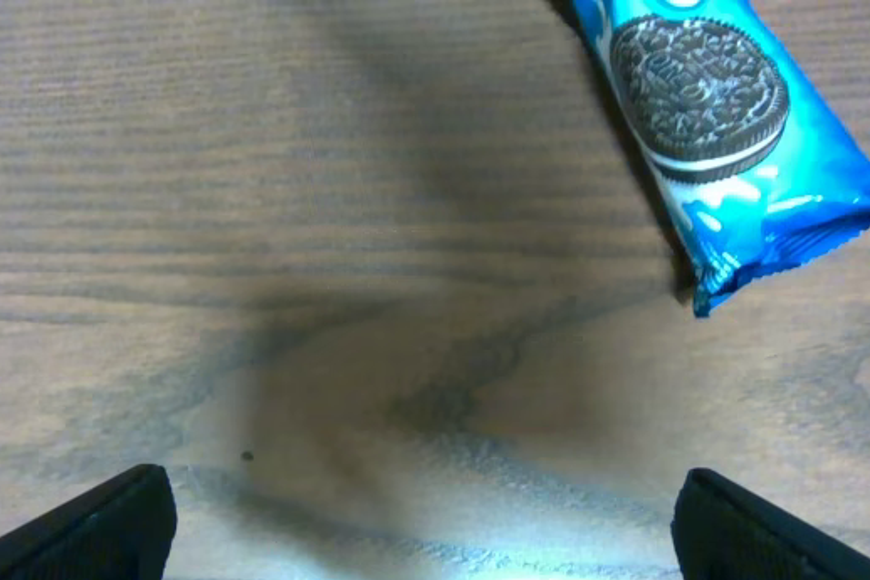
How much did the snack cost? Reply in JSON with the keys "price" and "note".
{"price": null, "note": "The price can't be told from the photo."}

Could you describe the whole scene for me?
A shiny blue packet with a picture of a dark sandwich cookie lies on a brown wood-grain surface, near the top right and partly cut off by the edge of the view. Two black gripper fingertips show at the bottom corners. The rest of the surface is mostly bare, with some soft shadows across it.

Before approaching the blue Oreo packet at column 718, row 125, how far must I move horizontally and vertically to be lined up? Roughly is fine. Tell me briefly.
Just 70mm right and 54mm up.

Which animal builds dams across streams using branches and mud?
Beavers build dams across streams using branches and mud.

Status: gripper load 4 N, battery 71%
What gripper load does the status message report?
The reported gripper load is 4 N.

